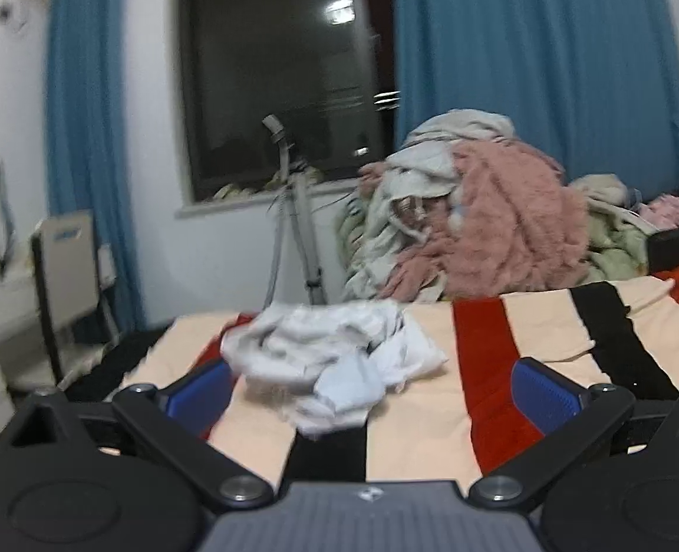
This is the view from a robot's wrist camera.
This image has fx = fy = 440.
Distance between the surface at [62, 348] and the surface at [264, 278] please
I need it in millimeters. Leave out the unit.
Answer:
941
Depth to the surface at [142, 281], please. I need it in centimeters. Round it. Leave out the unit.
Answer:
197
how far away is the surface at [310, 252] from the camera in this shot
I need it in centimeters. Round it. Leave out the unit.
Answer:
158
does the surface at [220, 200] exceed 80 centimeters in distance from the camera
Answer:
yes
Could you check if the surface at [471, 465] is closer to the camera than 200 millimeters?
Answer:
no
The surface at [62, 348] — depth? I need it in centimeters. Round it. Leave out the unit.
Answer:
151
